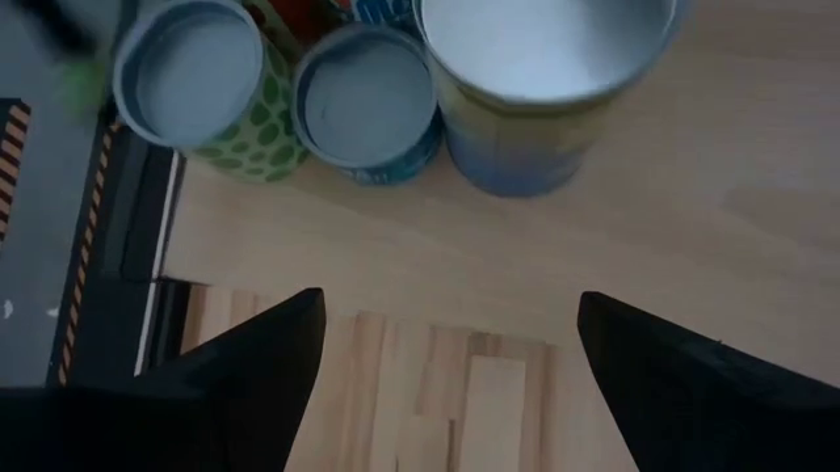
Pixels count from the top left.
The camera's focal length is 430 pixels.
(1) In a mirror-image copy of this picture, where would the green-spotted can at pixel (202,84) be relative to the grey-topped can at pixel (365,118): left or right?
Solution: Right
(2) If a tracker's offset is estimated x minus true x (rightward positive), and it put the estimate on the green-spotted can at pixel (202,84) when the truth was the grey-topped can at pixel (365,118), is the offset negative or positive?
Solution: Negative
